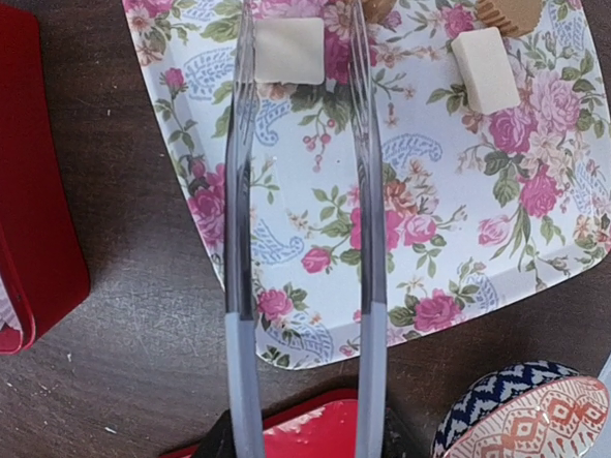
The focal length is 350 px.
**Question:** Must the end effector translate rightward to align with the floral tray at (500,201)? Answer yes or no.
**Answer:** yes

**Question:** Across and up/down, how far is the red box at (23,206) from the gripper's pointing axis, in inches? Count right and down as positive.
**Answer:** (-5.2, -1.9)

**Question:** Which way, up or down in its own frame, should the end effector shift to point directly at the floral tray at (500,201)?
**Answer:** up

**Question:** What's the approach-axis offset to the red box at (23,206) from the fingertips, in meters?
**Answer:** 0.059

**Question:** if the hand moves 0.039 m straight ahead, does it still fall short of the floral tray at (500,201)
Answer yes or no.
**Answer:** yes

